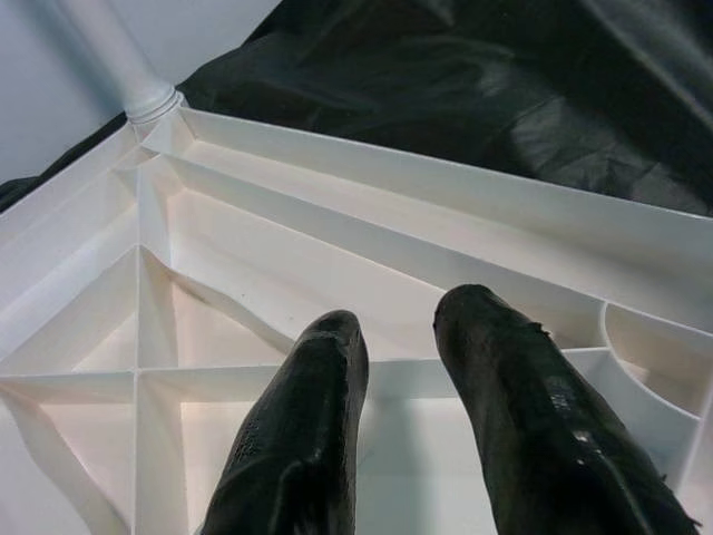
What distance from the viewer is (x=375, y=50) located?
0.367 m

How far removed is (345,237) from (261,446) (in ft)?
0.531

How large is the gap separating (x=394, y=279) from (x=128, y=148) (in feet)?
0.839

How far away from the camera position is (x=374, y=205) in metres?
0.241

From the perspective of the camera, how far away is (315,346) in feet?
0.255

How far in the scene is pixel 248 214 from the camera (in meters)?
0.265

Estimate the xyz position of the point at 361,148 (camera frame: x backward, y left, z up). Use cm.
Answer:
(-24.6, 0.2, 6.5)

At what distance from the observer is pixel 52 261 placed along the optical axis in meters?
0.288

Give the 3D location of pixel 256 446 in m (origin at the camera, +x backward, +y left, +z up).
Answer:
(-0.060, 0.014, -0.024)

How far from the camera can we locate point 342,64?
0.370 meters

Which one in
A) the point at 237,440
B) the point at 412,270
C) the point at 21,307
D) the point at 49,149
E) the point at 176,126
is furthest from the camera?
the point at 49,149

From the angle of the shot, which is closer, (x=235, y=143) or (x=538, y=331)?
(x=538, y=331)

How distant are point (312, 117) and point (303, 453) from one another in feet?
0.996

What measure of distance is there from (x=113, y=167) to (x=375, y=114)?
0.194 meters

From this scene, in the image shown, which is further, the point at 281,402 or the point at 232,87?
the point at 232,87

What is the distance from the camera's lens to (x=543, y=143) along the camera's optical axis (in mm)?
257

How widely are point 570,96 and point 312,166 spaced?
16.5 cm

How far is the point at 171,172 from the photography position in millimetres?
306

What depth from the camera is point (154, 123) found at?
0.351m

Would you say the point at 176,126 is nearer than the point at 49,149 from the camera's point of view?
Yes

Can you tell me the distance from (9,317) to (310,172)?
195 millimetres

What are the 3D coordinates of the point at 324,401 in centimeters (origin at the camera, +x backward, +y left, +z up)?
(-6.6, 0.6, -2.0)

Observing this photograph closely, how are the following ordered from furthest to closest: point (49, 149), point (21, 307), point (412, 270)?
point (49, 149)
point (21, 307)
point (412, 270)
